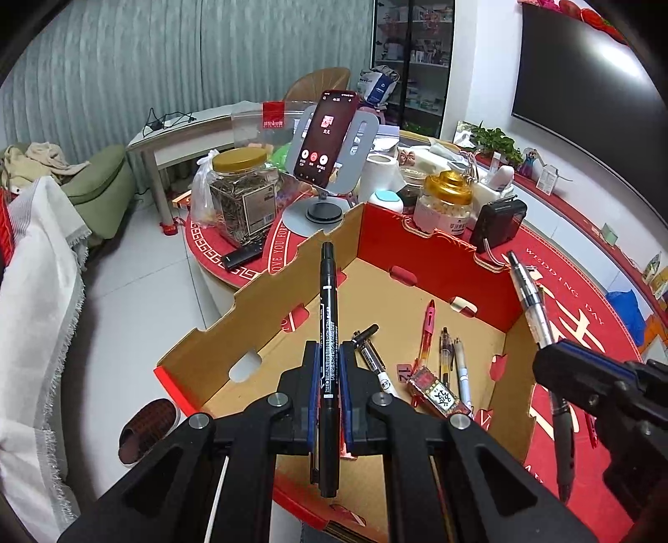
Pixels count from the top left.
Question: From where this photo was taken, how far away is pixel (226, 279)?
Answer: 17.6 inches.

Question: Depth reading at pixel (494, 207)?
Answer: 13.6 inches.

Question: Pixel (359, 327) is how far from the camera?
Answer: 11.1 inches.

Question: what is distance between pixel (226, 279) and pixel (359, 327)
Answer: 11.2 inches.

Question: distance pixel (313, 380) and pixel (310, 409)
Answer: 0.6 inches.

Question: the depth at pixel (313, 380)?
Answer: 3.7 inches.

